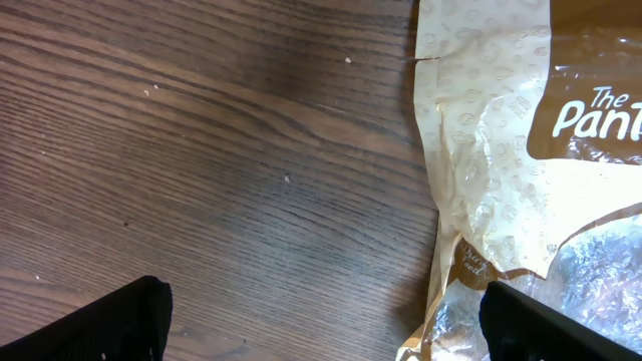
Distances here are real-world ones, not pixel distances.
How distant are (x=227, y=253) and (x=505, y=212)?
144 mm

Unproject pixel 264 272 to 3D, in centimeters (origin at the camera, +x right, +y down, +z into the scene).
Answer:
(-3.3, 5.3, 19.0)

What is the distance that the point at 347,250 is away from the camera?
17.6cm

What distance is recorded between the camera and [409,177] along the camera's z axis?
156mm

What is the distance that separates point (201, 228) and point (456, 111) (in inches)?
5.71

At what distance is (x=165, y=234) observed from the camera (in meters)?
0.191

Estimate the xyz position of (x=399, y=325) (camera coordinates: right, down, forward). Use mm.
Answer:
(46, 84, 189)

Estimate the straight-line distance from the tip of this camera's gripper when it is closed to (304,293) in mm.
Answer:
101

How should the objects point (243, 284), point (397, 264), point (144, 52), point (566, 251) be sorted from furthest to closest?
point (243, 284) > point (397, 264) > point (144, 52) > point (566, 251)

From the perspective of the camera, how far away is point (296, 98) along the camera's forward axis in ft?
0.492

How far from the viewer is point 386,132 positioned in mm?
150

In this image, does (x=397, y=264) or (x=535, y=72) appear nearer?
(x=535, y=72)

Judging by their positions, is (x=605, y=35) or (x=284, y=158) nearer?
(x=605, y=35)

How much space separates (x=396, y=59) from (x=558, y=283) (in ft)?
0.371

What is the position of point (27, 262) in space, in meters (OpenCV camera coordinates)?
(-0.197, 0.054, 0.217)

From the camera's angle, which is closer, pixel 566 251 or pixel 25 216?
pixel 566 251

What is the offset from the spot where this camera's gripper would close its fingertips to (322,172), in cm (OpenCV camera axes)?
(0.1, -3.8, 6.6)

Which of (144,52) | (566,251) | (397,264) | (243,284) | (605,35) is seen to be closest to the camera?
(605,35)

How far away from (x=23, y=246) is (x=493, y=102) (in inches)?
11.14

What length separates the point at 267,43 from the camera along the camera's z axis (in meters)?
0.143

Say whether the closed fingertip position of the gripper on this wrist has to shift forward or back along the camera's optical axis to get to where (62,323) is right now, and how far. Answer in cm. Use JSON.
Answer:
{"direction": "back", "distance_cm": 3.1}

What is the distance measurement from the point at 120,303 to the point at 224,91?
0.346 feet

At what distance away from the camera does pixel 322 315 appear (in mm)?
195

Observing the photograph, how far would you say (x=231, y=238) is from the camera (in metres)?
0.184

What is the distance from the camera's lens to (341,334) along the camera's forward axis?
198mm

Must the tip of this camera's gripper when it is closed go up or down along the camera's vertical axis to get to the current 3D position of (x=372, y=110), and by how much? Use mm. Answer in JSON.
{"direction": "up", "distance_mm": 66}
